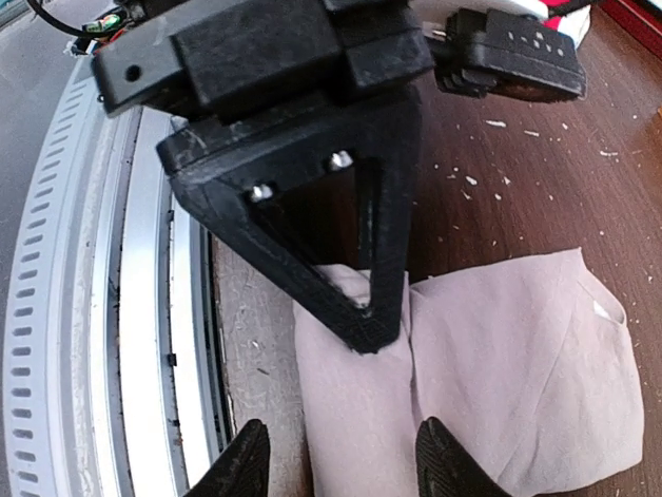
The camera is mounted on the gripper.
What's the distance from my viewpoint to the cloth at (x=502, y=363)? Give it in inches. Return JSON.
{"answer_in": 4.9}

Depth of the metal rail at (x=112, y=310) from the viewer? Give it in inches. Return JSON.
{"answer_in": 5.8}

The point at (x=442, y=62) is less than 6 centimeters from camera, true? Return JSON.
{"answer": false}

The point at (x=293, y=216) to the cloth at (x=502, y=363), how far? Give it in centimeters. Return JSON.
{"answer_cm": 11.0}

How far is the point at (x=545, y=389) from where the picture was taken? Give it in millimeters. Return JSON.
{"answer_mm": 120}

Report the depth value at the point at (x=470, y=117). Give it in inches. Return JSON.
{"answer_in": 7.2}

